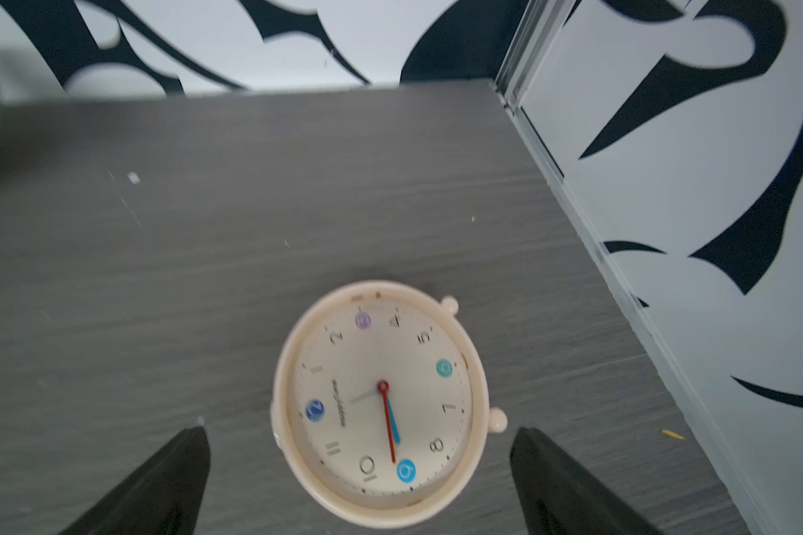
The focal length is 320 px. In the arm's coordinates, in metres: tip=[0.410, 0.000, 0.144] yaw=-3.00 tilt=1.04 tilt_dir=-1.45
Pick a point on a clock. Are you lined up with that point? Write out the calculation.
Clock: at (379, 367)
Spot straight below the gripper: (368, 460)
Gap right in the picture ≈ 0.006 m
Gap up in the picture ≈ 0.045 m
Picture right, in the arm's axes = (cos(yaw), sin(yaw)) = (cos(-3.00), sin(-3.00)) = (-0.990, -0.141)
Picture up, in the arm's axes = (-sin(yaw), cos(yaw)) = (0.141, -0.990)
Move = gap right * picture right + gap up * picture up = 0.006 * (-0.990, -0.141) + 0.045 * (0.141, -0.990) = (0.000, -0.045) m
Goal = tip + move = (0.410, 0.000) + (0.000, -0.045) = (0.410, -0.045) m
Distance to move = sqrt(0.000^2 + (-0.045)^2) = 0.045 m
Lined up (within 0.02 m)? 0.045 >= 0.02, so no
